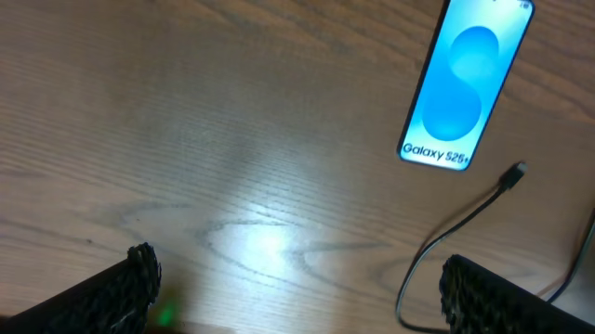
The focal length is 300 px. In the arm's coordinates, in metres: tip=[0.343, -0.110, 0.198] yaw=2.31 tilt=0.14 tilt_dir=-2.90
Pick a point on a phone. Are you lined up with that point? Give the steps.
Phone: pixel (482, 26)
Going straight down, the gripper lands at: (284, 131)
Offset right in the image ≈ 0.168 m
Offset up in the image ≈ 0.096 m
Image right, in the arm's axes = (cos(yaw), sin(yaw)) = (cos(2.31), sin(2.31)) = (-0.674, 0.739)
Image up, in the arm's axes = (-sin(yaw), cos(yaw)) = (-0.739, -0.674)
Move = offset right · image right + offset up · image up = 0.168 · (-0.674, 0.739) + 0.096 · (-0.739, -0.674) = (-0.184, 0.059) m
Goal = tip + move = (0.343, -0.110) + (-0.184, 0.059) = (0.159, -0.051) m
Distance to move = √((-0.184)² + 0.059²) = 0.193 m
Lined up (within 0.02 m)? 0.193 ≥ 0.02, so no
